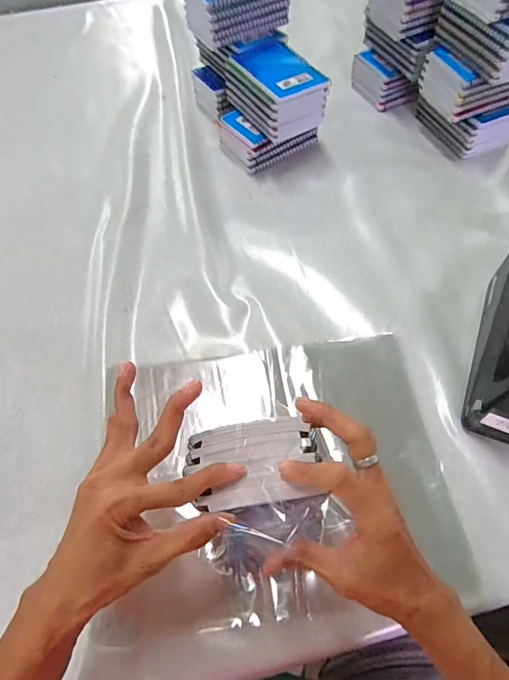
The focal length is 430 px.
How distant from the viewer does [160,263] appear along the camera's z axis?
54.9 cm

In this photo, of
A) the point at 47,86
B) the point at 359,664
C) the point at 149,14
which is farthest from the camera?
the point at 149,14

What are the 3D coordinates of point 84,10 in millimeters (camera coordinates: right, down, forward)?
(-388, -752, 984)

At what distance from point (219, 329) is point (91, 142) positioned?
0.46m

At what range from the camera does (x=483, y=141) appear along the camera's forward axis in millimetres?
642

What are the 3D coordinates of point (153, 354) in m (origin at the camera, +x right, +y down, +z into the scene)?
(-0.115, 0.017, 0.493)

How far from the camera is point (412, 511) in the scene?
0.40m

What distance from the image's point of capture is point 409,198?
60.1 cm

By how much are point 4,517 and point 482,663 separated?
41.4cm

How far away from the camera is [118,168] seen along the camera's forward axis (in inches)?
27.03

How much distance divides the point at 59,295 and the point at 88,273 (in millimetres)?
46

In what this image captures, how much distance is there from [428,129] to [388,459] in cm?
54.6

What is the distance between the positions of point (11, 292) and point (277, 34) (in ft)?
1.78

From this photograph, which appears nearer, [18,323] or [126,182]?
[18,323]

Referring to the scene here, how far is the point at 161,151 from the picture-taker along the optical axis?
67.4 centimetres

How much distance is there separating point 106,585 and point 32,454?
0.779 ft

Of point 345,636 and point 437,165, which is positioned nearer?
point 345,636

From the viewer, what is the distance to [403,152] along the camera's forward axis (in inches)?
26.34

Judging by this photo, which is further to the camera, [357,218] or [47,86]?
[47,86]

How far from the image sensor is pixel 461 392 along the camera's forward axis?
454 millimetres

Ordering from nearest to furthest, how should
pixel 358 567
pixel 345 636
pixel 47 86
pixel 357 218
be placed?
pixel 358 567
pixel 345 636
pixel 357 218
pixel 47 86

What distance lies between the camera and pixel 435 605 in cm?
27.5

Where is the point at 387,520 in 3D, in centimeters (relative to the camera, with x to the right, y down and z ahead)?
(8.4, 11.4, 27.2)
